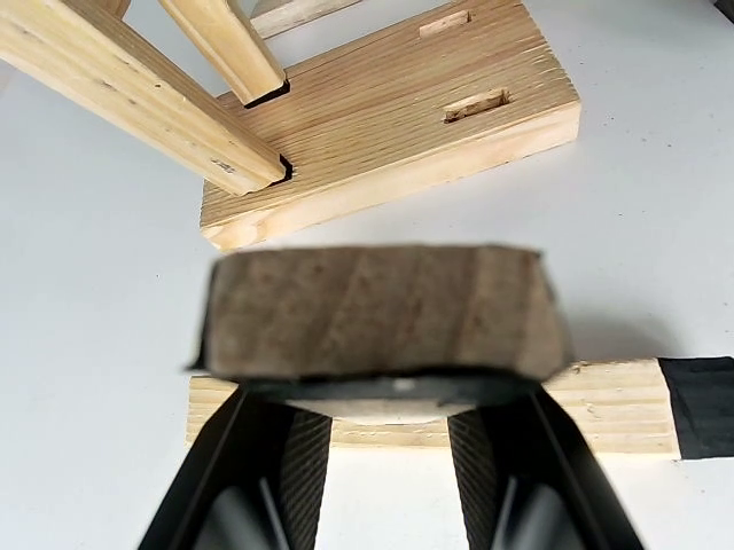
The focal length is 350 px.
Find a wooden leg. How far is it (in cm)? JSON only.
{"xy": [67, 42], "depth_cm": 12.4}
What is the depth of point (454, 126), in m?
0.196
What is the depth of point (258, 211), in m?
0.216
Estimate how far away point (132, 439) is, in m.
0.203
